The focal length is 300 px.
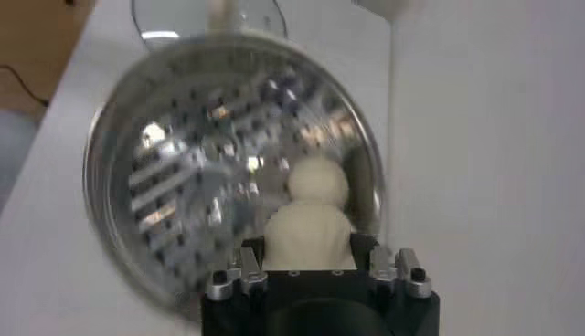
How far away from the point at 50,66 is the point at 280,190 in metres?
1.24

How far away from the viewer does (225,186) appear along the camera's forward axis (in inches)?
13.80

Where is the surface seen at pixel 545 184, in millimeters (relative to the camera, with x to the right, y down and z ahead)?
(314, 14, 374)

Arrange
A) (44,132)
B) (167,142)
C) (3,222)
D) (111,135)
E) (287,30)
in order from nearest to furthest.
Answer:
(111,135) < (167,142) < (3,222) < (44,132) < (287,30)

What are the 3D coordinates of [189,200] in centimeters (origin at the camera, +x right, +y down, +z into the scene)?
(-11.6, 3.0, 33.2)

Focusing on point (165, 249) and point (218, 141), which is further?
point (218, 141)

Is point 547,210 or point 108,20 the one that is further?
point 108,20

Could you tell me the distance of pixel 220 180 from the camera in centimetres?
35.0

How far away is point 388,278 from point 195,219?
0.24 metres

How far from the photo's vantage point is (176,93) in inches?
13.86

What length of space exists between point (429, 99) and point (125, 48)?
55.8cm

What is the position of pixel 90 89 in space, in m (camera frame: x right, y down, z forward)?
(-0.316, -0.130, 0.463)

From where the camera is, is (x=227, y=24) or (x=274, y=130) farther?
(x=227, y=24)

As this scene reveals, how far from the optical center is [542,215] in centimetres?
36.7

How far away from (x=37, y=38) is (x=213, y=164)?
1.28 meters

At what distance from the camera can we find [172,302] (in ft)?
0.92

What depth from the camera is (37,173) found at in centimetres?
41.0

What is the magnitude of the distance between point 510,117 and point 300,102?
1.020 feet

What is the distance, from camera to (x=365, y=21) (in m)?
0.72

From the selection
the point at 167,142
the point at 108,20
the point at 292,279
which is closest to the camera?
the point at 292,279

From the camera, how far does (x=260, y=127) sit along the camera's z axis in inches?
15.16

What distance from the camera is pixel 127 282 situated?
270mm

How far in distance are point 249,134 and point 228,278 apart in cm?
24.7
